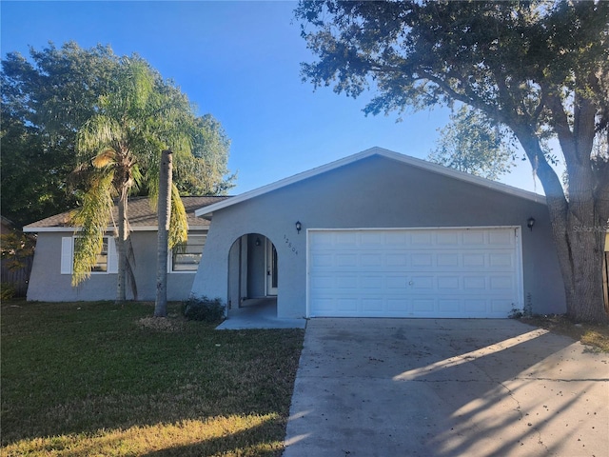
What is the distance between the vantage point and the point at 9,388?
4.96 meters

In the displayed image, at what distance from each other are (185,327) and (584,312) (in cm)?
907

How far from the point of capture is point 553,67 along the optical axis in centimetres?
663

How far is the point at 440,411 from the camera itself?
4258mm

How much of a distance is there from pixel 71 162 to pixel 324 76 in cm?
1805

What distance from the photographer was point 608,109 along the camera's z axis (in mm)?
8219

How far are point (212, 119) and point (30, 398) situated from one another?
22.2 meters

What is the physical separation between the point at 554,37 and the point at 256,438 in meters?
7.99

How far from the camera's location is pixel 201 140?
832 inches

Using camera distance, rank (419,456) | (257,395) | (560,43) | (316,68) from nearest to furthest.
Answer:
(419,456), (257,395), (560,43), (316,68)

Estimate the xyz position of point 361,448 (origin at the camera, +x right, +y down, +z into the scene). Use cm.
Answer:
(53, 208, 348)

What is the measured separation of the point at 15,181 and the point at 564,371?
24.4m

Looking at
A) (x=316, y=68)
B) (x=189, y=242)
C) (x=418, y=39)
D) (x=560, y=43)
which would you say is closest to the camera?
(x=560, y=43)

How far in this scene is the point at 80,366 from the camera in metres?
5.87

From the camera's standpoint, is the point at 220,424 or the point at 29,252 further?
the point at 29,252

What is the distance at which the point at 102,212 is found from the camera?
35.9ft

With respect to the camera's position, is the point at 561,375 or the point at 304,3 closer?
the point at 561,375

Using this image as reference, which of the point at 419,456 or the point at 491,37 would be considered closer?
the point at 419,456

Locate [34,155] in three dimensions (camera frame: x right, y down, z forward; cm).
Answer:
(-1492, -402, 2039)

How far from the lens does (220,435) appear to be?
362 centimetres

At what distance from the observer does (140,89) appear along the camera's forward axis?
36.2 ft

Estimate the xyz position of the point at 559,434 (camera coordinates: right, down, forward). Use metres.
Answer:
(2.59, 2.09, 3.74)

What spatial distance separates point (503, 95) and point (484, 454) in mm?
7123
